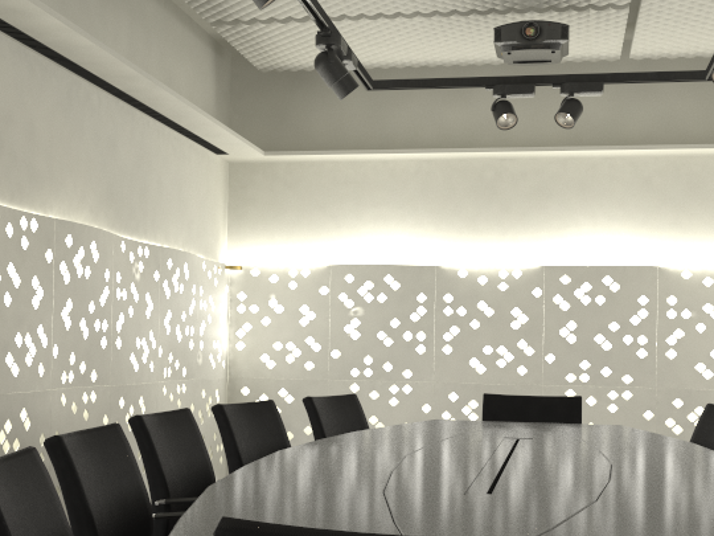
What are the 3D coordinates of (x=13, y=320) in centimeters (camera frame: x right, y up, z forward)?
(-121, -19, 408)

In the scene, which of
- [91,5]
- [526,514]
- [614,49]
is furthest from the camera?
[614,49]

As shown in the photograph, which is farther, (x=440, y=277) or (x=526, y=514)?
(x=440, y=277)

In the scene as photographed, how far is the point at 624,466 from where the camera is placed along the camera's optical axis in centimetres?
291

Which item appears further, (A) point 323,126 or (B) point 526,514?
(A) point 323,126

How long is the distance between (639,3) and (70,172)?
9.75 ft

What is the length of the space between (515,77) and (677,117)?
1.84m

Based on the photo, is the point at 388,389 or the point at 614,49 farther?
the point at 388,389

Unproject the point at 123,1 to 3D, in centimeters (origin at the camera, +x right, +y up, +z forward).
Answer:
(-105, 119, 530)

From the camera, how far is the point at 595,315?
6.39 m

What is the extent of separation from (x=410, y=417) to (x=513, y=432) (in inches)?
97.8

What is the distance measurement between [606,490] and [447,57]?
4234 mm

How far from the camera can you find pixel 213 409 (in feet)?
11.8

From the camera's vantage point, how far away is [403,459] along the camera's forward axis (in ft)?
9.68

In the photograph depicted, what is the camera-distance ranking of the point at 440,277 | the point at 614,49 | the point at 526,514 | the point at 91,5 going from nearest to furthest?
the point at 526,514 < the point at 91,5 < the point at 614,49 < the point at 440,277

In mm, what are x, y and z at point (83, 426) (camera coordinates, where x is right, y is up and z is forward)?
(-1113, -646, 4714)

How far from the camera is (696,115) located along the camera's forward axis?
21.4 ft

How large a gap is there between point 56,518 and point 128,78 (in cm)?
314

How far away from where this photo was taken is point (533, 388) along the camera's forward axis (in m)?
6.42

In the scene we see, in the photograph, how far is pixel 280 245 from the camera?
687 cm

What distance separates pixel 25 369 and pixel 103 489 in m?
1.84

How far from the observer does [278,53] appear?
6.29 meters

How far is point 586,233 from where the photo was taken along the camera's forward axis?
657cm
